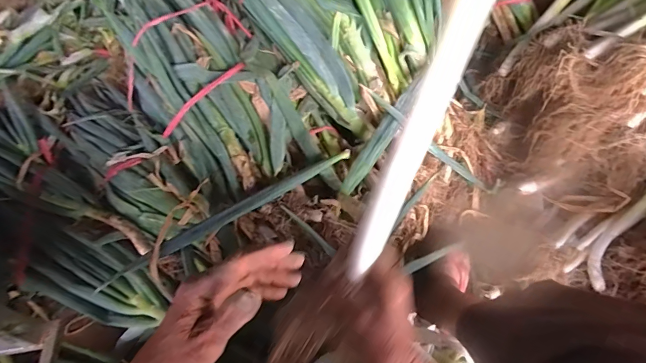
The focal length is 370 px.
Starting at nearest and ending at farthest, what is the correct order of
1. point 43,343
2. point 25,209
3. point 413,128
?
point 413,128 < point 43,343 < point 25,209

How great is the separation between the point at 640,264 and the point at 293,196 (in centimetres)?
72.4

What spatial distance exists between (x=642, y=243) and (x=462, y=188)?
1.229ft

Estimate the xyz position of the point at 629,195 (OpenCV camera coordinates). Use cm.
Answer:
(68.4, 3.1, 82.5)

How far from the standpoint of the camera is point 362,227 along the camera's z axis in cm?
34.6

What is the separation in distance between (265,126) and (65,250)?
1.694 feet

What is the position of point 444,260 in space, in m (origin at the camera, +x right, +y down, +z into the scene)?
(0.253, 0.165, 0.771)

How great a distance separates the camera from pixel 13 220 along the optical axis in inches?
31.22

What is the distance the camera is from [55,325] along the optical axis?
2.211ft

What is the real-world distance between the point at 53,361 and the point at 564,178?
1.147 metres

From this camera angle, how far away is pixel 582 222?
2.751ft

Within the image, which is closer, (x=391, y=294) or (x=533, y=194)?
(x=391, y=294)

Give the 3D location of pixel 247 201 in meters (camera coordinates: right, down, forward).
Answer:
(-0.140, 0.037, 0.682)

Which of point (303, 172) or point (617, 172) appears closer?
point (303, 172)

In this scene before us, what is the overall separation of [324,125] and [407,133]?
53.3cm

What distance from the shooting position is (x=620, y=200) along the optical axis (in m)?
0.832

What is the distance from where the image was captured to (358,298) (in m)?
0.340

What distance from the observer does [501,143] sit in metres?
0.929

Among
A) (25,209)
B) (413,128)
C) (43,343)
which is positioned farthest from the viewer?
(25,209)

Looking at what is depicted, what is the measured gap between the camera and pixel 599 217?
0.836 meters

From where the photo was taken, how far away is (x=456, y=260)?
795 millimetres

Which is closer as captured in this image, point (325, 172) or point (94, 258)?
point (325, 172)

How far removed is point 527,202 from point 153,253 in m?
0.822
